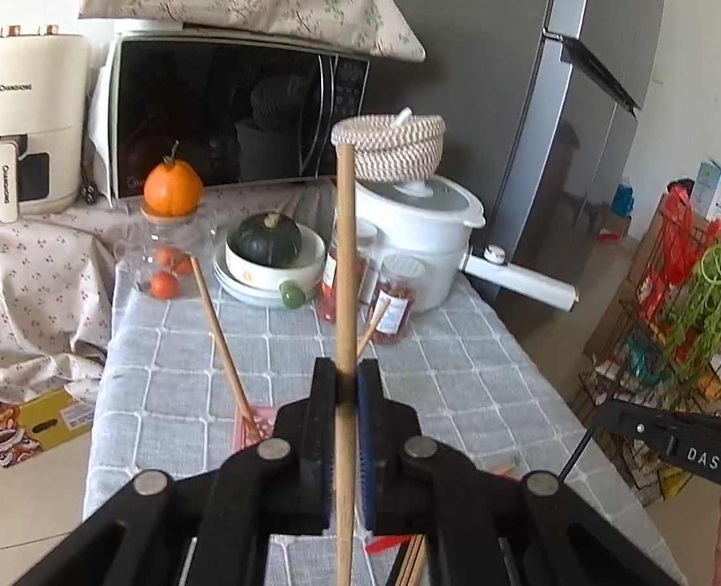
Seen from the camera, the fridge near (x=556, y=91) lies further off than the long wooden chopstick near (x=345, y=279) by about four hundred forty-two millimetres.
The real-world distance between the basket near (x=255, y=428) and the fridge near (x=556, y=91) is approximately six hundred eighty-four millimetres.
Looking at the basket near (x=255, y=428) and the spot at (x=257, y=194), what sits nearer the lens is the basket near (x=255, y=428).
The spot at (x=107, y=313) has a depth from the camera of five hundred forty-five millimetres.
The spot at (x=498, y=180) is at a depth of seven hundred twelve millimetres.
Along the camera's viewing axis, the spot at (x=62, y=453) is five hundred forty-four millimetres out.
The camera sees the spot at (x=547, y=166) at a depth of six hundred thirty-nine millimetres.
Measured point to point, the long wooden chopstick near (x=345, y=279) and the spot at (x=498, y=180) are six hundred seventy-eight millimetres apart.
